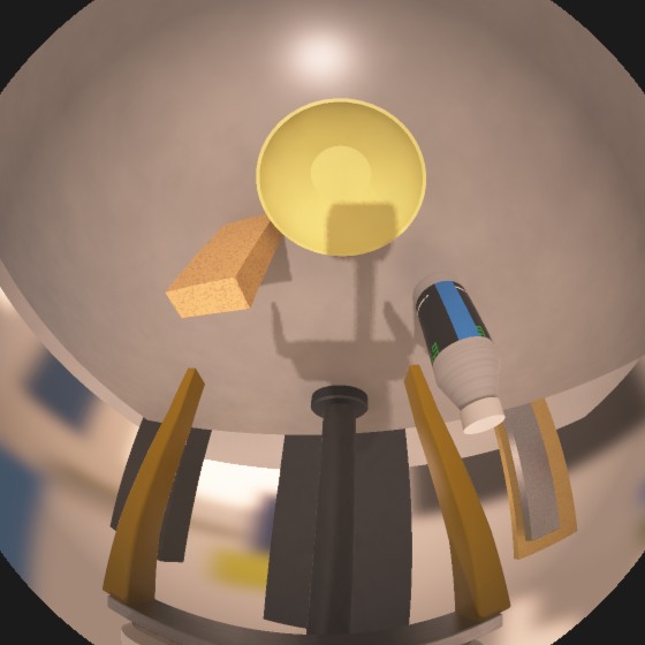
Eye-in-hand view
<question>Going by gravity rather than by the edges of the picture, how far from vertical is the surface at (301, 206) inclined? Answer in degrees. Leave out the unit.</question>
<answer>49</answer>
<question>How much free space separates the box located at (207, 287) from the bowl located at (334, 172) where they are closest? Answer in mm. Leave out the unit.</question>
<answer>4</answer>
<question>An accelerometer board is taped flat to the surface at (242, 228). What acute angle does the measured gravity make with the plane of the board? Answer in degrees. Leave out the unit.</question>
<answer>0</answer>
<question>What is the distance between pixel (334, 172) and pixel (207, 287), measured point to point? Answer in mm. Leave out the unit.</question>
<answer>118</answer>
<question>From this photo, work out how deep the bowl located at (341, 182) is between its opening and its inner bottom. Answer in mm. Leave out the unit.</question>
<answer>29</answer>
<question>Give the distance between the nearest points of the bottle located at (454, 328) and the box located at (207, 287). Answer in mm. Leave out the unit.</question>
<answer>129</answer>
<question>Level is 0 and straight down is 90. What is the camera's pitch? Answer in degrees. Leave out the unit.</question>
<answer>46</answer>
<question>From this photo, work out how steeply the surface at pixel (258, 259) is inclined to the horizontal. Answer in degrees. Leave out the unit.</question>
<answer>90</answer>
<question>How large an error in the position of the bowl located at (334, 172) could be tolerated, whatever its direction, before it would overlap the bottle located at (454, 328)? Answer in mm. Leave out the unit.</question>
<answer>65</answer>
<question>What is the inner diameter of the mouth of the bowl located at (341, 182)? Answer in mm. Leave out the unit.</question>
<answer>102</answer>
